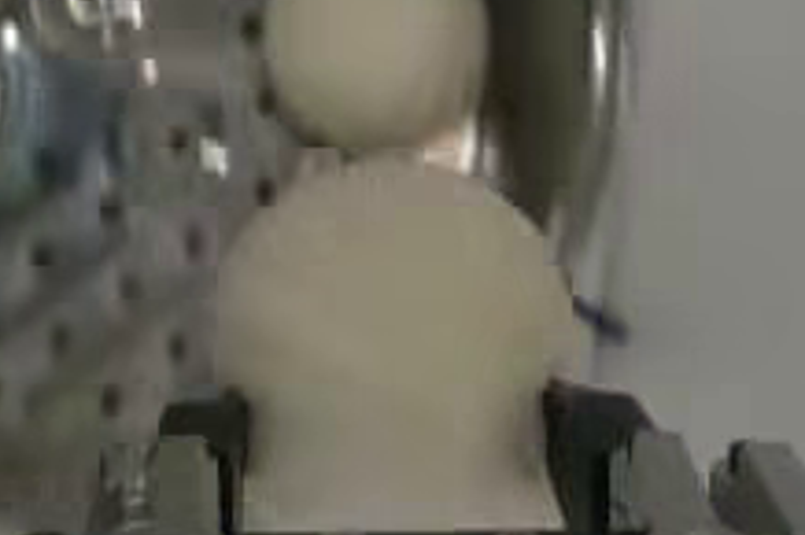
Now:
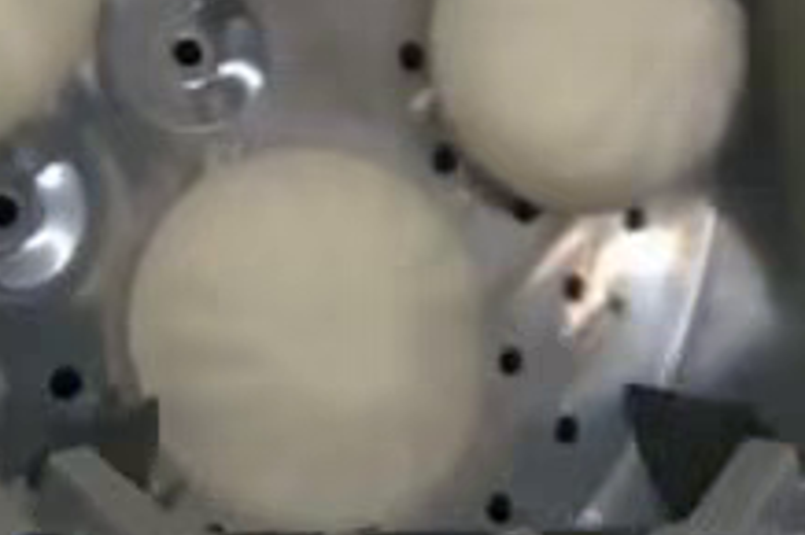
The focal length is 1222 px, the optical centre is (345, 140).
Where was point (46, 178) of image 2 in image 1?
out of view
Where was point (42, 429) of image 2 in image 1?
out of view
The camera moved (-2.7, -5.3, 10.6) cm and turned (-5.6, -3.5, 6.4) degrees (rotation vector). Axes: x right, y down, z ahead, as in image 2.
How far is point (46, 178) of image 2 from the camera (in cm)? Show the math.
Match in image 1: out of view, so can't triangulate
Estimated depth: about 25.1 cm
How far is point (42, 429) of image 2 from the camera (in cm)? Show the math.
Match in image 1: out of view, so can't triangulate
Estimated depth: about 24.3 cm
